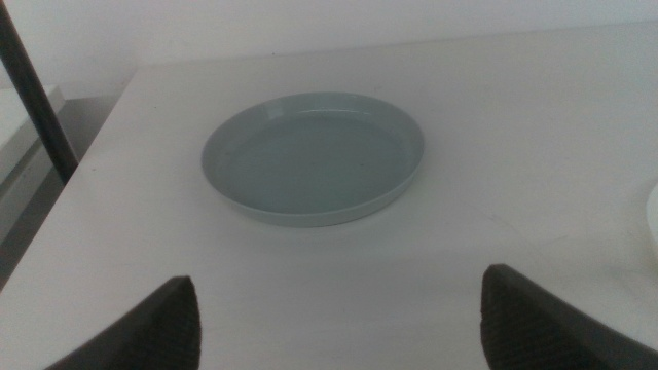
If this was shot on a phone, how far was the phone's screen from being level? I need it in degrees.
54
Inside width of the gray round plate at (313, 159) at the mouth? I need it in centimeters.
18.3
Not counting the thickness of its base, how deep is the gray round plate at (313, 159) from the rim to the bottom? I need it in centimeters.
1.5
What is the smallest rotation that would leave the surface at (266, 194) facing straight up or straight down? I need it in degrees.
0
